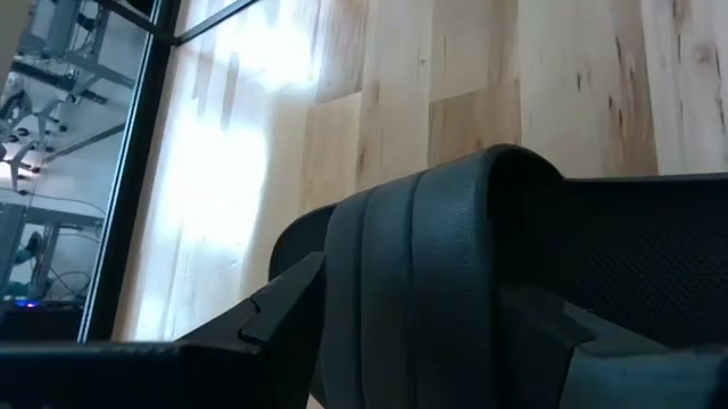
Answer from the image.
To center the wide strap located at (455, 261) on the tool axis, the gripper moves 0.012 meters to the right and 0.012 meters up.
